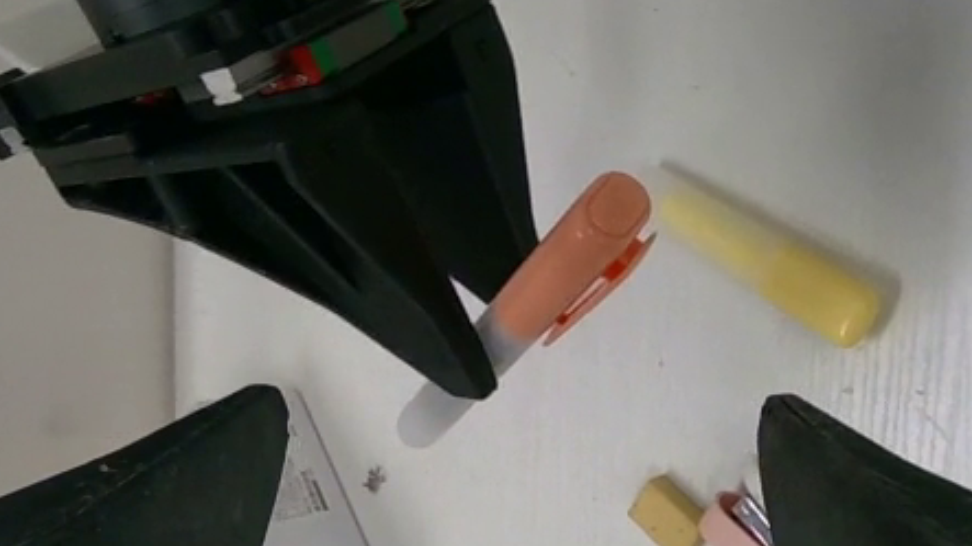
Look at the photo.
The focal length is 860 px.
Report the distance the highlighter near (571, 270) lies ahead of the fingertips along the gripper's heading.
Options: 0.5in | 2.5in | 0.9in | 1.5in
1.5in
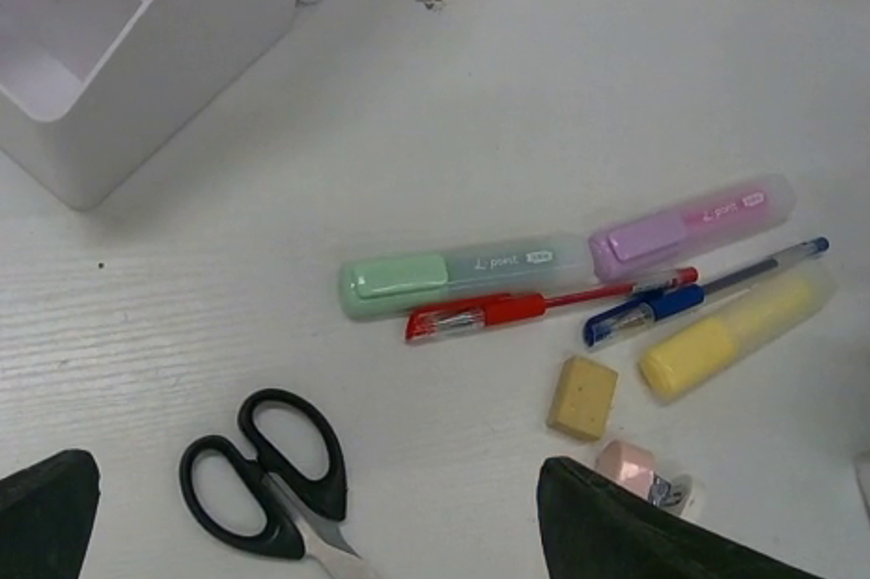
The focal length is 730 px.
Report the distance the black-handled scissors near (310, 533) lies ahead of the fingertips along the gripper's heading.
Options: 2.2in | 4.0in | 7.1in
2.2in
